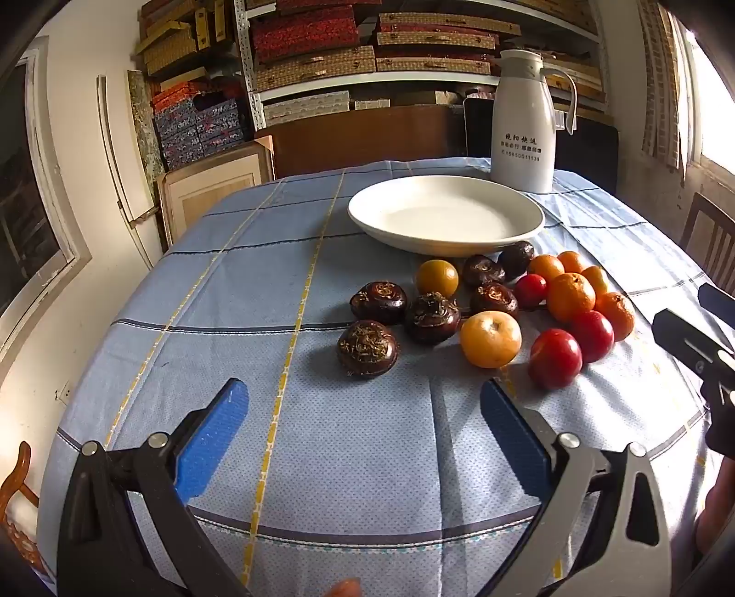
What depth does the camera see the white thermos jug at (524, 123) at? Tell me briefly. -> 0.380 meters or so.
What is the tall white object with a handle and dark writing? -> It is a white jug that looks like a thermos.
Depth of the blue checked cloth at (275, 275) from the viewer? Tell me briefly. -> Roughly 0.309 meters.
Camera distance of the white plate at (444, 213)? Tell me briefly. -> Depth: 0.374 meters.
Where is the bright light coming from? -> Bright daylight comes in from the window on the right.
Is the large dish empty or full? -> The large dish is empty.
